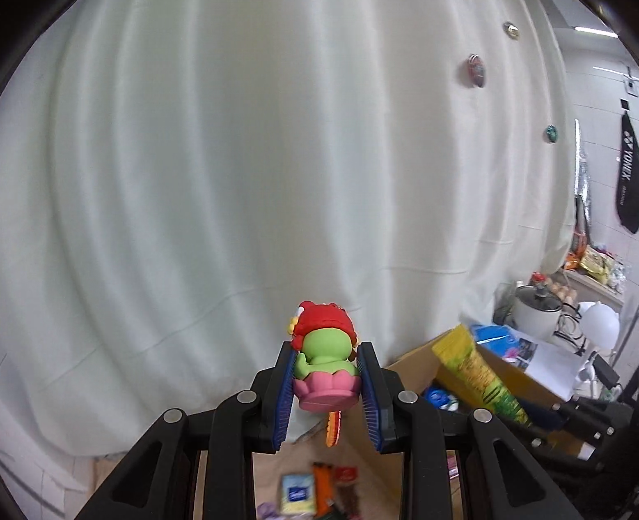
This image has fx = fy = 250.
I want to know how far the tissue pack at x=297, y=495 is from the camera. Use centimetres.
26.3 cm
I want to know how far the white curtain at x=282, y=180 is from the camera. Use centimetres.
26.1 cm
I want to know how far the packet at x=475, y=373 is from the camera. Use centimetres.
15.8 cm
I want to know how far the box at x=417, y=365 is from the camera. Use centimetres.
39.1 cm
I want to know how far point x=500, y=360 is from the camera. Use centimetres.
32.2 cm
